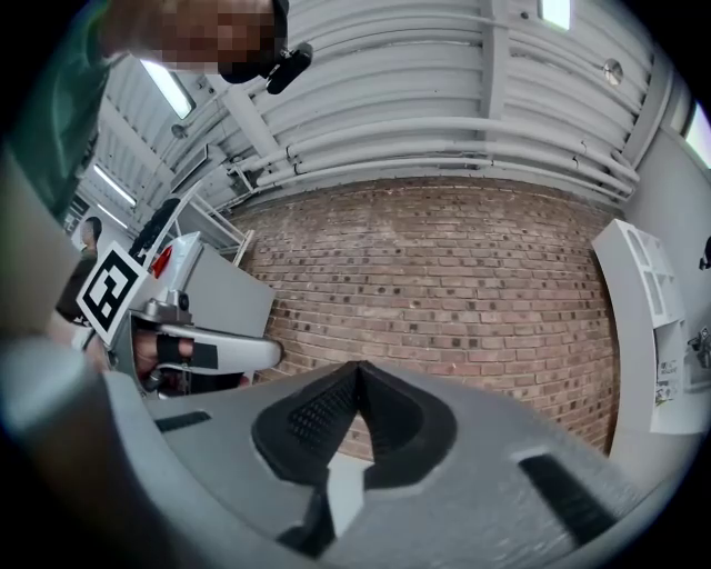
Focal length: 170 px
- the point at column 269, row 282 depth (from camera) (centimeters): 109.4
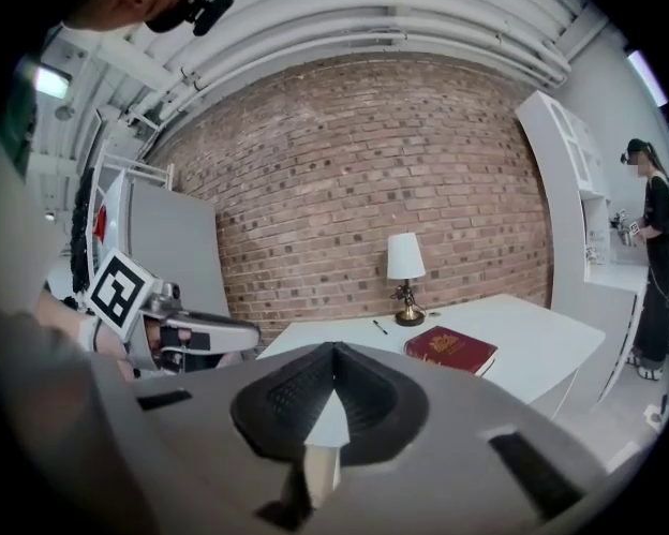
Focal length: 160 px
- the point at column 187, row 299 depth (from camera) (centimeters): 57.9
